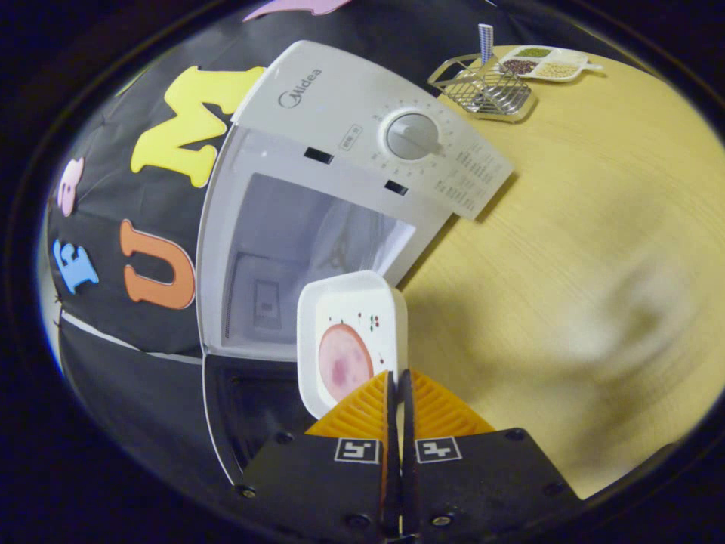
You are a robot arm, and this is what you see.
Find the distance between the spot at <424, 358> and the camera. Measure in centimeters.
25.0 cm
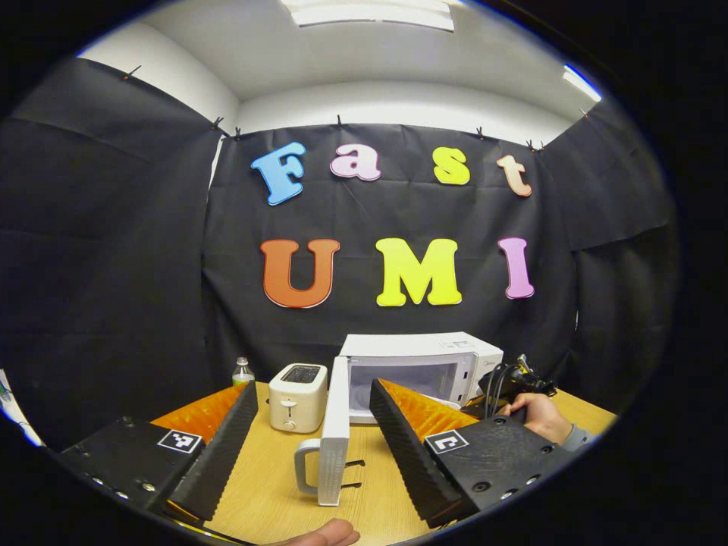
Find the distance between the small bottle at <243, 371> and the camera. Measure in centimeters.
50.1 cm
